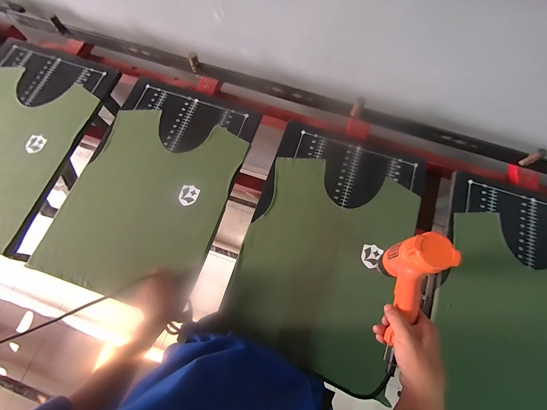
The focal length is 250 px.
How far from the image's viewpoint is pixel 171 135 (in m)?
0.70

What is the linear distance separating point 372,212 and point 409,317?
0.31 m

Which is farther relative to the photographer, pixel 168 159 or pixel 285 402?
pixel 168 159

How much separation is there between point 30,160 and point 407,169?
3.312ft

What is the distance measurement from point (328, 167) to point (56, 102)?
80.5 cm

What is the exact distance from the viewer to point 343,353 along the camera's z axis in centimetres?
53.5

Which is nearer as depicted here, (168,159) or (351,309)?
(351,309)

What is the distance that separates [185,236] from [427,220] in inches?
27.09

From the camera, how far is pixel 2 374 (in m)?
1.17

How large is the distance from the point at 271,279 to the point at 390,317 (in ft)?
0.93

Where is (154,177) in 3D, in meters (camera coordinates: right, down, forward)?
(-0.325, -0.074, 0.678)

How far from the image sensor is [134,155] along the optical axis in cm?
67.9

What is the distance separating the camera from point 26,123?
27.23 inches

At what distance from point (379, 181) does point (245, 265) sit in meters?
0.41

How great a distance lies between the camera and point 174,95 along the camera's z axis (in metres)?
0.72

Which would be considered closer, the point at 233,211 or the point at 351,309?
the point at 351,309

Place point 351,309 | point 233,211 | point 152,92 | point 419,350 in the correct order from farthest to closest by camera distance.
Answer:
point 233,211 > point 152,92 > point 351,309 > point 419,350

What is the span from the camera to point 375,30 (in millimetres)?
579

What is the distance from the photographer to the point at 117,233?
2.092ft

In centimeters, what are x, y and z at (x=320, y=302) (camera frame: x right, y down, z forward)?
(11.2, 23.1, 59.0)

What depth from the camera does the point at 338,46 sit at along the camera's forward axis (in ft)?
2.16

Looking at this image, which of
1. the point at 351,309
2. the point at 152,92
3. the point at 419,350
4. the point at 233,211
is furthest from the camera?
the point at 233,211

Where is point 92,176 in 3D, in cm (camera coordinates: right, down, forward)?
(-48.0, -7.5, 65.7)
